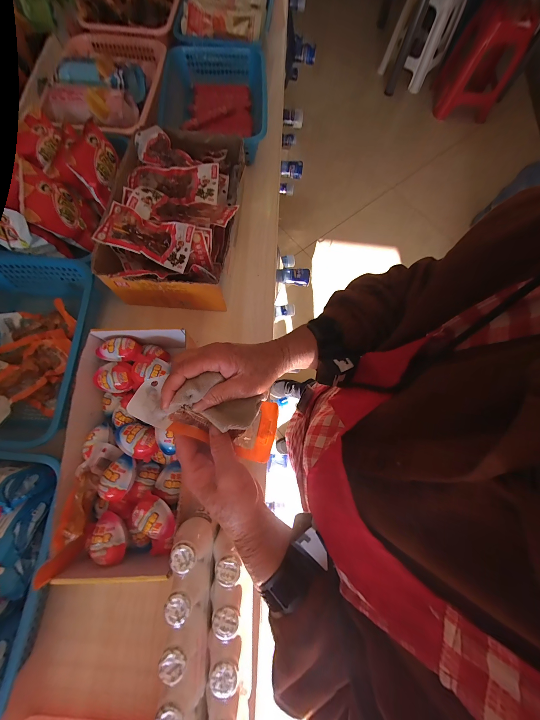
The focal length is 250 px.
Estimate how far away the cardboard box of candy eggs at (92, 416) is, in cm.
41.4
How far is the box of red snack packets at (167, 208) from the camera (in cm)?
52.6
